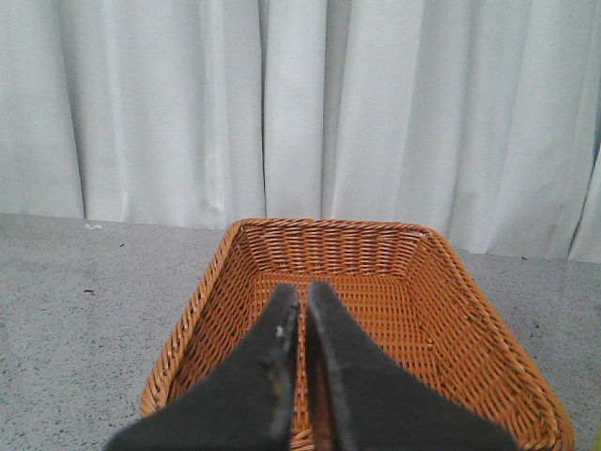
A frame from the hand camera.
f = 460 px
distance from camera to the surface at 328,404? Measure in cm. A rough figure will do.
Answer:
I'd estimate 8 centimetres.
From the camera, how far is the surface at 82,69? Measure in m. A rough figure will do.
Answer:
The surface at 82,69 sits about 0.66 metres away.
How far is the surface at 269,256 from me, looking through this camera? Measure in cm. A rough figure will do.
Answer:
About 55 centimetres from the camera.
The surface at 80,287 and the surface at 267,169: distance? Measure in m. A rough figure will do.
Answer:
I get 0.28 metres.
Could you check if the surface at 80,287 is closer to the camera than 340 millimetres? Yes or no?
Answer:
No
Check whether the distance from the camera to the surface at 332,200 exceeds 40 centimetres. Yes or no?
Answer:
Yes
